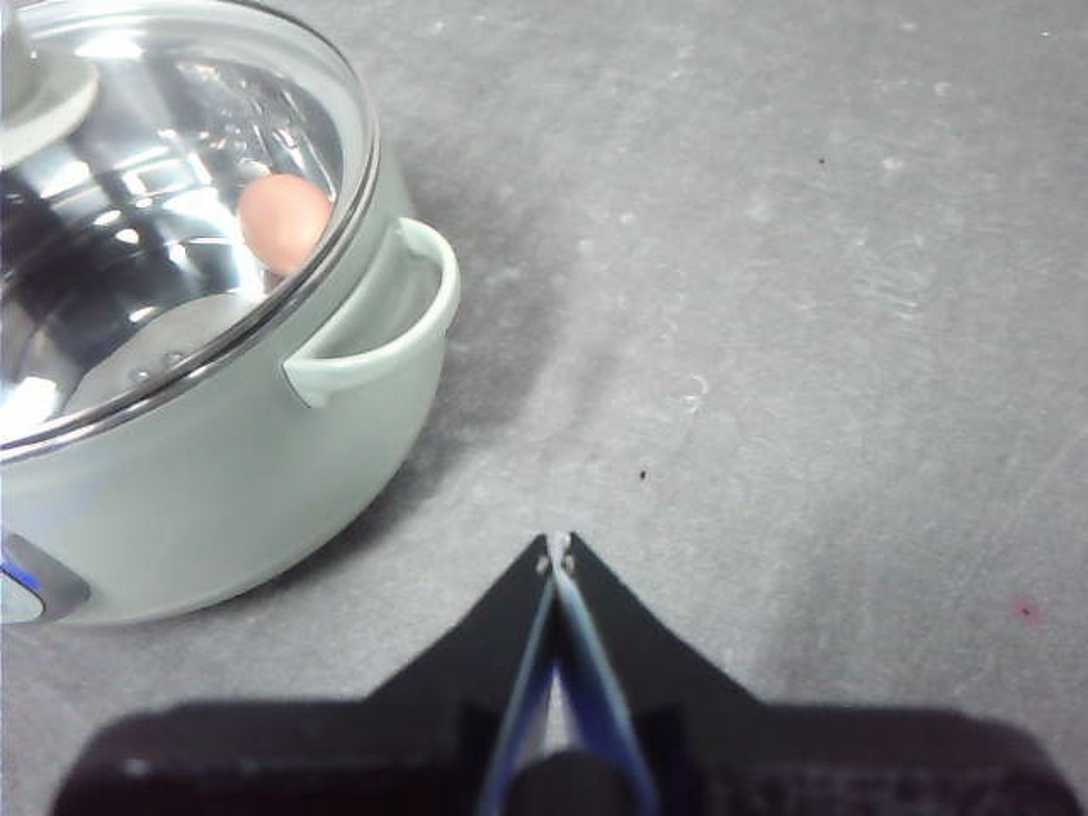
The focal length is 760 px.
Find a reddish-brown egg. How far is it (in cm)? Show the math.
Location: (286, 220)
Edge pixels: (255, 255), (305, 180)
Size in the image = √((305 − 255)² + (255 − 180)²) = 90 px
Physical size ≈ 4.2 cm
Depth = focal length × physical size ÷ size in the image = 760 × 4.2 ÷ 90 = 35.5 cm
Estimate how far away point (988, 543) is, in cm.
31.5
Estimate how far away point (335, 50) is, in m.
0.30
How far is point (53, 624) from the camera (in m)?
0.32
